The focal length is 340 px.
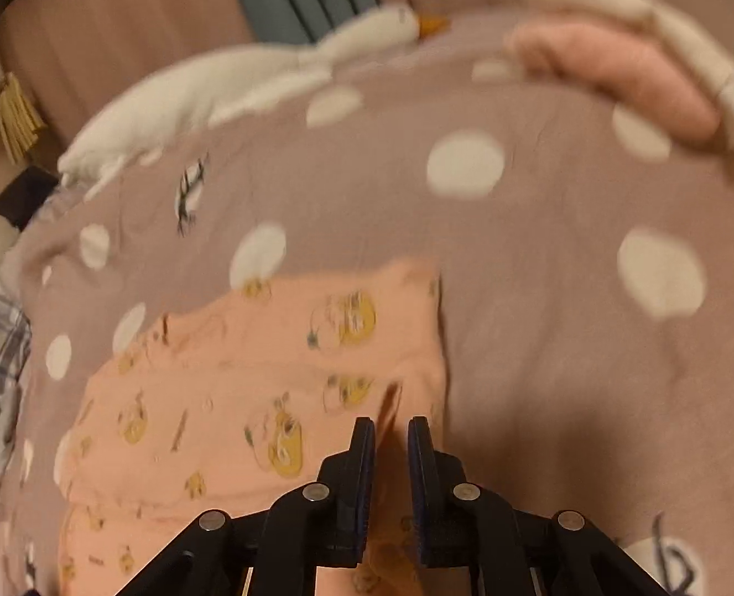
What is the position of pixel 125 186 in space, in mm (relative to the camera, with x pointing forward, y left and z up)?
(418, 379, 188)

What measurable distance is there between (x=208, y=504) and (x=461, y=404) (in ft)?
0.561

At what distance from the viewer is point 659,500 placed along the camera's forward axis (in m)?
0.090

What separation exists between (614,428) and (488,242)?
150 mm

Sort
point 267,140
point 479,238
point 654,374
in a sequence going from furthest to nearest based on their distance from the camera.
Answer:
point 267,140 > point 479,238 > point 654,374

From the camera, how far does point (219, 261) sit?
0.333m

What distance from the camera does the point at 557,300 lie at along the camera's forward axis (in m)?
0.182

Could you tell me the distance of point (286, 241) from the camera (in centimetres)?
30.8

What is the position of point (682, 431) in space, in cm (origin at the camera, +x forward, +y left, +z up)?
(10.4, -15.5, -6.0)

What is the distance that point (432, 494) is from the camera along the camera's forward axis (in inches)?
2.88

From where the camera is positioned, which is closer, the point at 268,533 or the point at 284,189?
the point at 268,533

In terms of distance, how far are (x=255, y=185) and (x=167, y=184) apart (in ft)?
0.591

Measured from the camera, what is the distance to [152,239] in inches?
15.63

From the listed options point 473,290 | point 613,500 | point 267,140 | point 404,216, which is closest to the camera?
point 613,500

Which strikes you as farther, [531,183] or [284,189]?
[284,189]

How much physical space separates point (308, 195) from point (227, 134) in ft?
0.704

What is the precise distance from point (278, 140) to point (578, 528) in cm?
41.7

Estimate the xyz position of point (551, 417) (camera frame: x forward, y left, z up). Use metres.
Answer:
(0.140, -0.089, -0.056)

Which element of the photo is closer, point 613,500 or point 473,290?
point 613,500

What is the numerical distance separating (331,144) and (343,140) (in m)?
0.013

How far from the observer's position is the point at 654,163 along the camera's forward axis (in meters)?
0.217

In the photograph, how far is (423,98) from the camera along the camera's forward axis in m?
0.323

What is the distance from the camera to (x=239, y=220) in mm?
345
